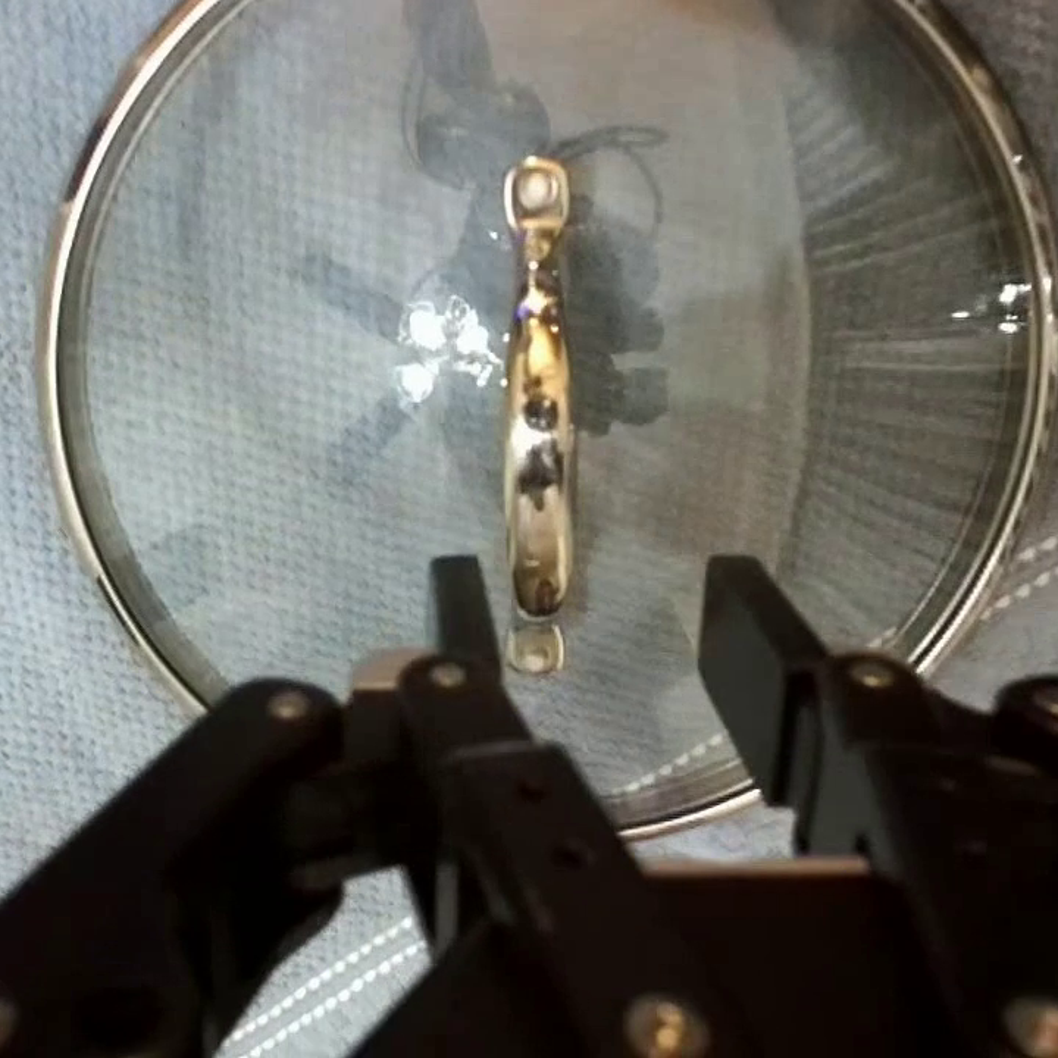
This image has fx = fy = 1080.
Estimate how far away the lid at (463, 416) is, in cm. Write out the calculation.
True size ≈ 24.8 cm
Opposite edges: (50, 416), (1045, 416)
Size in pixels = 1045 - 50 = 995 px
Depth = focal length × true size / size in pixels = 1080 × 24.8 / 995 = 26.9 cm
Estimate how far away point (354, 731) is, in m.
0.125
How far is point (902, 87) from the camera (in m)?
0.247
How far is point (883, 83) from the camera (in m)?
0.247
